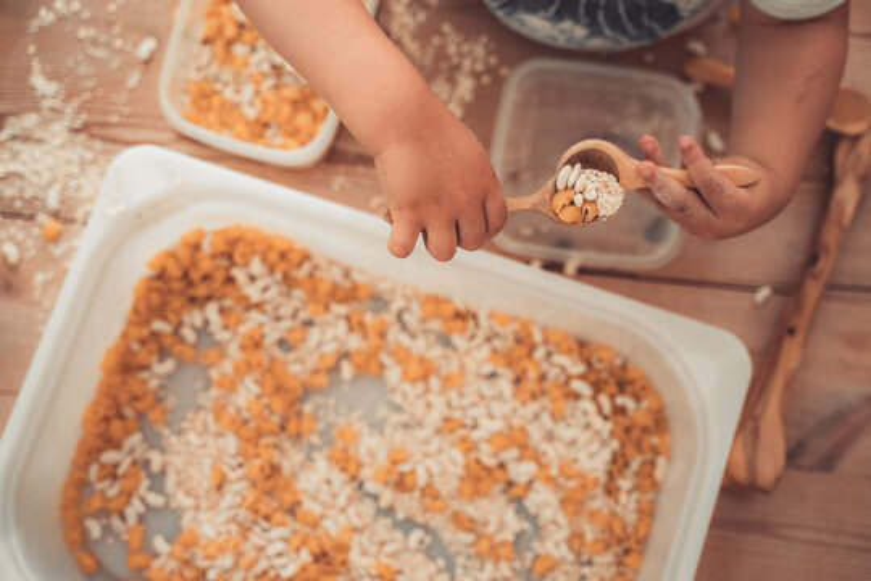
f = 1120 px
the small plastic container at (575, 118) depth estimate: 71.1 centimetres.
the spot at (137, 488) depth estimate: 66.8 centimetres.
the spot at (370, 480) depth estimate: 67.0 centimetres.
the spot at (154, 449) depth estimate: 67.6 centimetres.
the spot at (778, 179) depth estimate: 59.4 centimetres.
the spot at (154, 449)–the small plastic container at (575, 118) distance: 33.2 centimetres.
